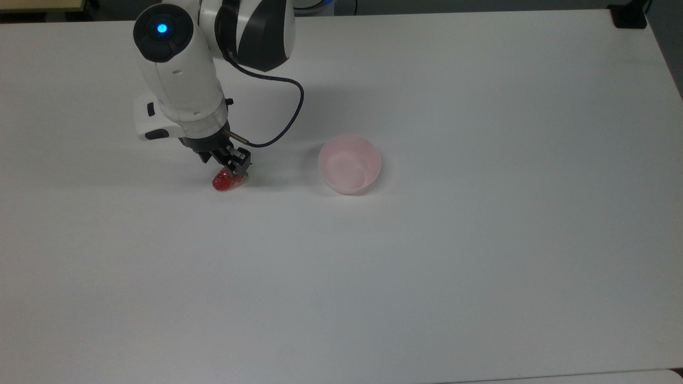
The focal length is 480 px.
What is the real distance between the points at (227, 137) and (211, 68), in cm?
16.1
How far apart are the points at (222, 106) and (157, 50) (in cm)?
14.3
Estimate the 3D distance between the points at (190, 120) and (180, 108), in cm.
2.8
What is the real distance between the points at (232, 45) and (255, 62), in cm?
3.5
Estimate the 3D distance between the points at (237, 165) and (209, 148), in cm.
6.0
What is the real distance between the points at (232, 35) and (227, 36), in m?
0.007
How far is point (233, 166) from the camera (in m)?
0.81
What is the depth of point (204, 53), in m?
0.56
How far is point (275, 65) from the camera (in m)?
0.64
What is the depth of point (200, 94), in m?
0.60
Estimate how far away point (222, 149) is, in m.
0.75
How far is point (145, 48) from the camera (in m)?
0.53
